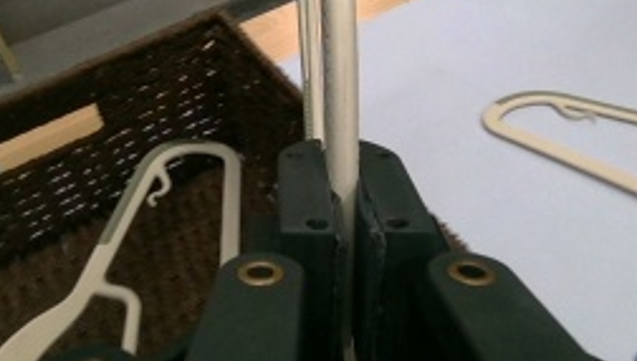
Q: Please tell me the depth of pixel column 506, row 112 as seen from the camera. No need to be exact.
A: 45 cm
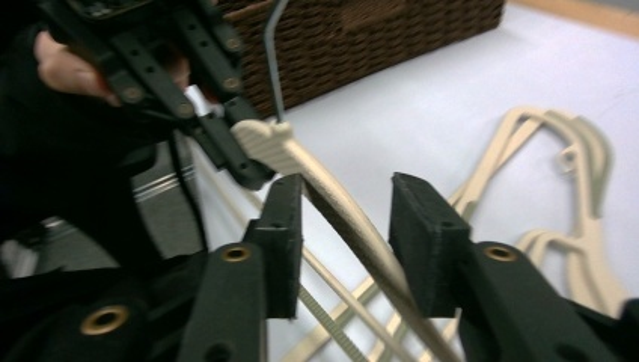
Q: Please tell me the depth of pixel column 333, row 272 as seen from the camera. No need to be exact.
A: 24 cm
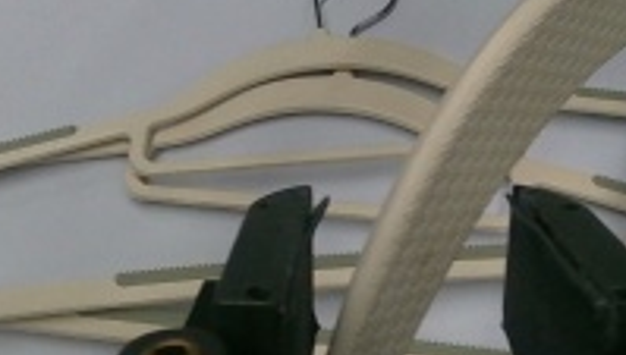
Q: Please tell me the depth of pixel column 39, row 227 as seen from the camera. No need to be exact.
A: 26 cm
